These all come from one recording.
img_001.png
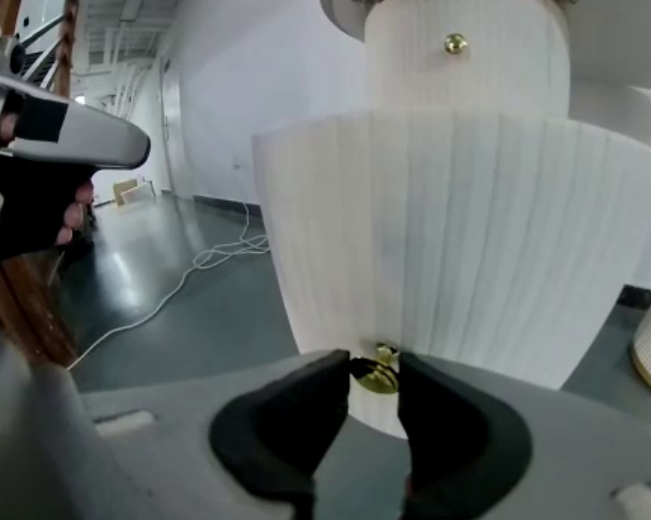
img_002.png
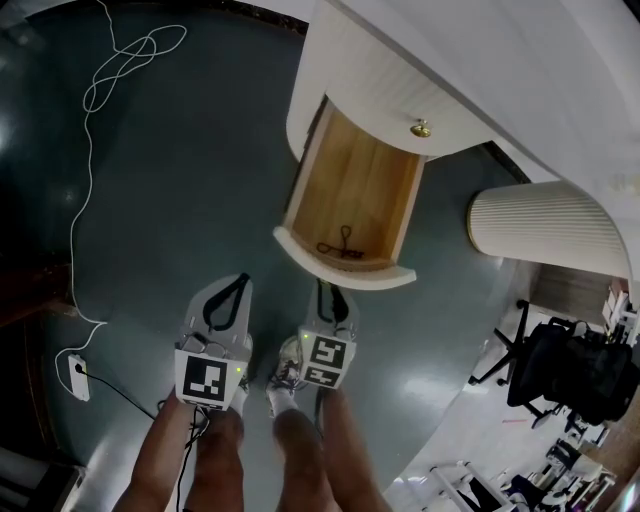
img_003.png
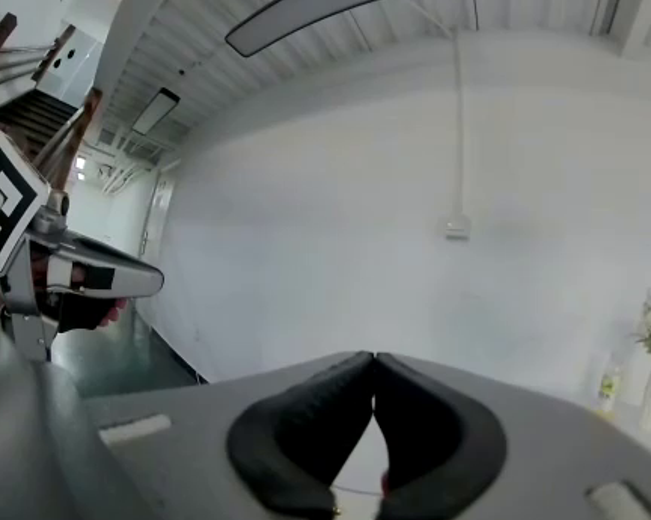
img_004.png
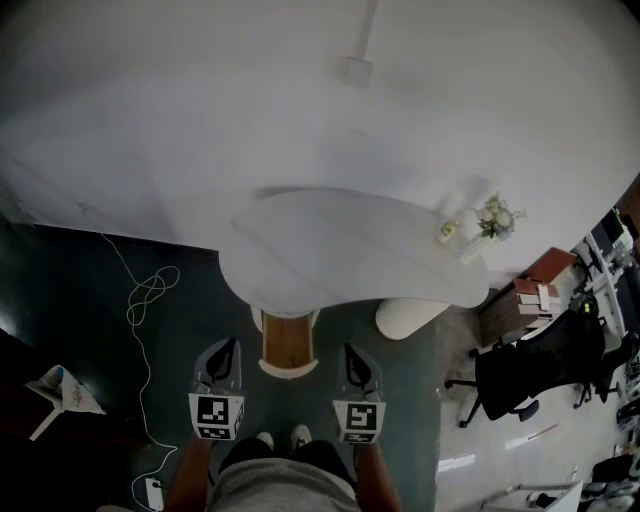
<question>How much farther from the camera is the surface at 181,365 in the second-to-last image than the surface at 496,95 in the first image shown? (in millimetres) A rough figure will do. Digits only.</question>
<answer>1716</answer>
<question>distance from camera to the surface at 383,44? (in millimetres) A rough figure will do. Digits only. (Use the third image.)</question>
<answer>1114</answer>
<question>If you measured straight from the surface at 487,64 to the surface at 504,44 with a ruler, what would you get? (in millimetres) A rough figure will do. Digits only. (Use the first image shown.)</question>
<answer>36</answer>
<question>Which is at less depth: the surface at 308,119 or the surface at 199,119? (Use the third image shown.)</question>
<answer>surface at 308,119</answer>
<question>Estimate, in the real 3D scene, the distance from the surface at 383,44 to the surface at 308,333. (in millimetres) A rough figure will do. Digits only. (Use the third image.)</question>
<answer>1853</answer>
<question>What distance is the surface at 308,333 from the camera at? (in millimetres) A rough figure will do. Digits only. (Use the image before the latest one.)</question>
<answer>1139</answer>
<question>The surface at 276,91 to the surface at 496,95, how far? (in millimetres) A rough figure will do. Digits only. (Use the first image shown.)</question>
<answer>1293</answer>
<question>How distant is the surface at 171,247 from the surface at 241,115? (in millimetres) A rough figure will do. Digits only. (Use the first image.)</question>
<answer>989</answer>
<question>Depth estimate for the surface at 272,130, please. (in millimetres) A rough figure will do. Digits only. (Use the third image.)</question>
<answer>1563</answer>
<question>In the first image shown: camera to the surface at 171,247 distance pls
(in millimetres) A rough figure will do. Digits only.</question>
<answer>1399</answer>
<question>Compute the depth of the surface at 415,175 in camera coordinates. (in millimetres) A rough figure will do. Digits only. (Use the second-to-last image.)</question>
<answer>914</answer>
